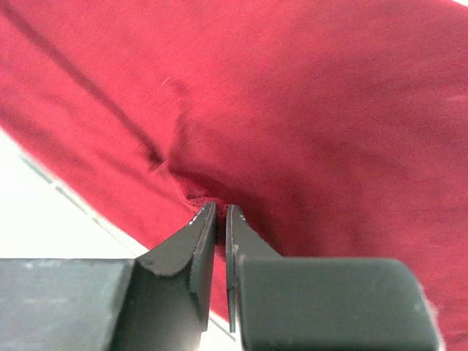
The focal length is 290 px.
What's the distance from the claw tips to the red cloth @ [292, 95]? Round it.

0.07 metres

